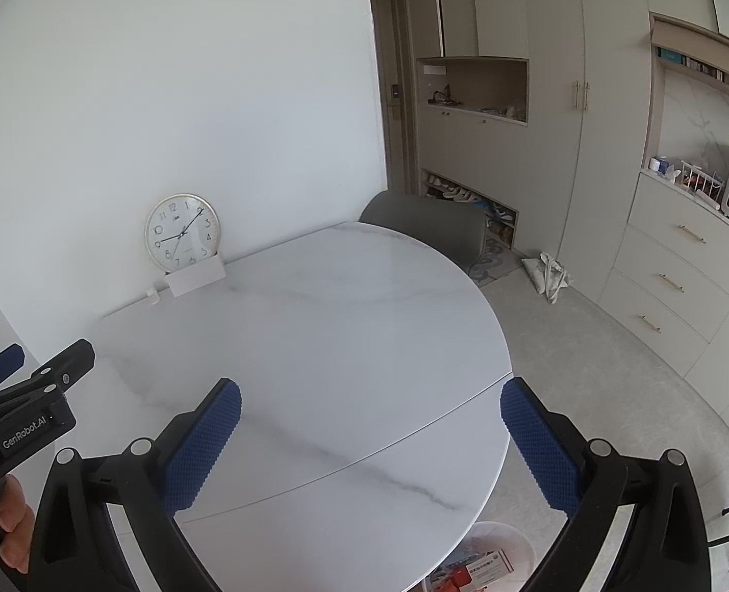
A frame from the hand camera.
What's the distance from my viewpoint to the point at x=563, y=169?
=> 58.6 in
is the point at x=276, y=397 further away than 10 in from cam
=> yes
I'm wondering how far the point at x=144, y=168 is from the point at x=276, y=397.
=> 30.0 in
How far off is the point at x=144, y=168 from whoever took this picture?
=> 27.9 in
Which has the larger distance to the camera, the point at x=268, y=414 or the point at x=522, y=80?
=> the point at x=522, y=80
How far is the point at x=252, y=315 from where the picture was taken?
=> 31.1 in
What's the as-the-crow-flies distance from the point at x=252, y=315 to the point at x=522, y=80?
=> 89.1 in
